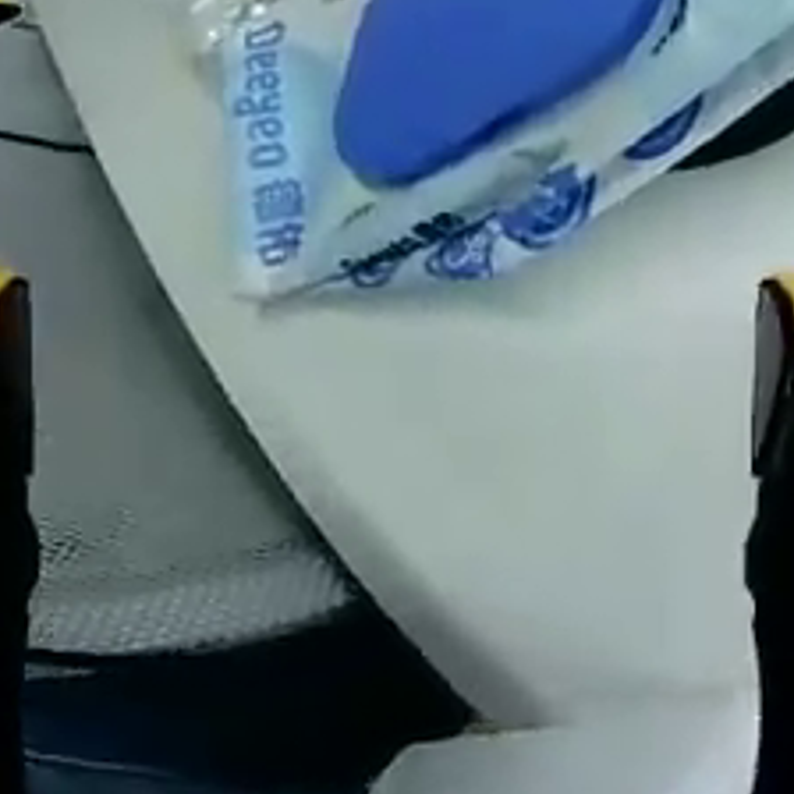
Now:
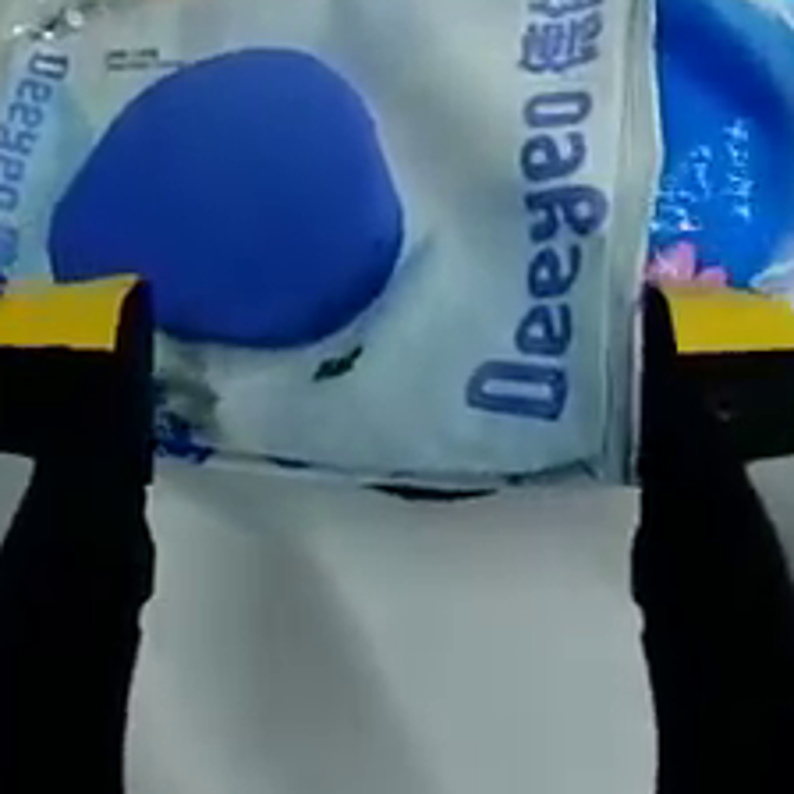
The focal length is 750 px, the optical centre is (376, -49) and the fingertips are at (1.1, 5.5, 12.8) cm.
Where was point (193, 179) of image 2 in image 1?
[459, 11]
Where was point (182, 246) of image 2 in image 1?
[479, 62]
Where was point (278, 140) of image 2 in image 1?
out of view
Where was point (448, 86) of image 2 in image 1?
out of view
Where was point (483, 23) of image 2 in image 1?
out of view
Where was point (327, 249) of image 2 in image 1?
out of view
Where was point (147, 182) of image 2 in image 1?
[415, 45]
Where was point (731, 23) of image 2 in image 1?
out of view
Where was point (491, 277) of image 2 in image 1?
out of view
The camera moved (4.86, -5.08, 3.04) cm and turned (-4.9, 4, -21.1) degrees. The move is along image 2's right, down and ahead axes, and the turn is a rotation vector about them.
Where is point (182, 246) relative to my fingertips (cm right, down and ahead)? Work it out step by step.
Match in image 1: (479, 62)
Lens distortion: too large to triangulate
Depth ≈ 15.4 cm
Right of the camera ≈ -4.3 cm
Down from the camera ≈ 6.6 cm
Offset = (right, down, depth) − fingertips = (-4.3, 6.6, 15.4) − (1.1, 5.5, 12.8) = (-5.4, 1.1, 2.6) cm
Between the fingers? no
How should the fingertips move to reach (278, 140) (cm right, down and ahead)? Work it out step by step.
Match in image 1: out of view, so can't triangulate
Depth ≈ 15.9 cm
Right of the camera = (x − centre x) × depth / focal length = (278 − 376) × 15.9 / 750 = -2.1 cm
Down from the camera = (y − centre y) × depth / focal length = (140 − (-49)) × 15.9 / 750 = 4.0 cm
Offset = (right, down, depth) − fingertips = (-2.1, 4.0, 15.9) − (1.1, 5.5, 12.8) = (-3.2, -1.5, 3.1) cm
Between the fingers? no
